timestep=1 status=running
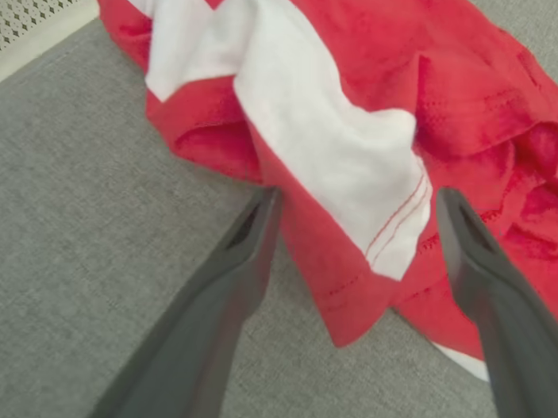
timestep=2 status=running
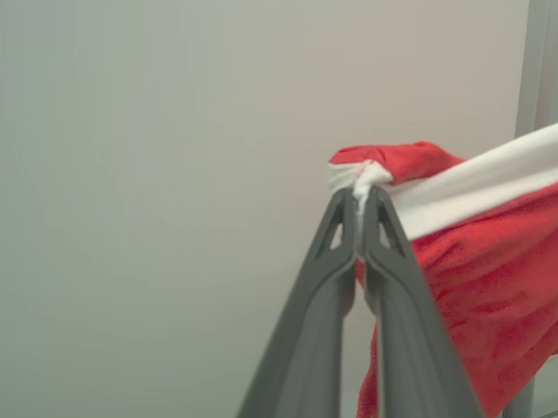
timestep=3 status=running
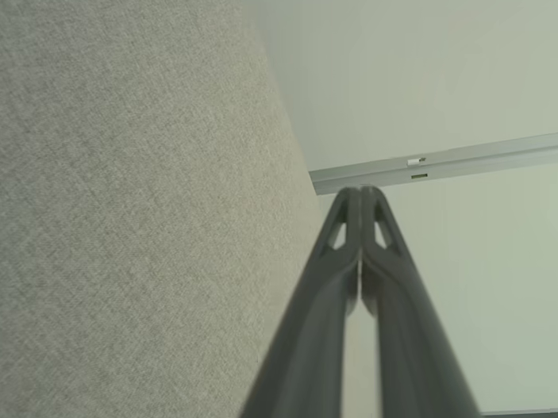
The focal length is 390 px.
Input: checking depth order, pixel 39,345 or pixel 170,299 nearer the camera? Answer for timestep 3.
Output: pixel 39,345
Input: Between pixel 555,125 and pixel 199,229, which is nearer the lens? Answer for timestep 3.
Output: pixel 199,229
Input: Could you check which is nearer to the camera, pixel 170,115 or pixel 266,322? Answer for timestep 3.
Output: pixel 170,115
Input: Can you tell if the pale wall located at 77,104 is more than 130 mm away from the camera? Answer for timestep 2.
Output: yes
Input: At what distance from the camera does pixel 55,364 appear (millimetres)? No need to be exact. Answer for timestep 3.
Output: 166 mm
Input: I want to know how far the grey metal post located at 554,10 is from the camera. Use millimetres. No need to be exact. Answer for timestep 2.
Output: 343 mm
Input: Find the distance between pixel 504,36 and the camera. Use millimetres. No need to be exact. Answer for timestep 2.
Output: 340 mm
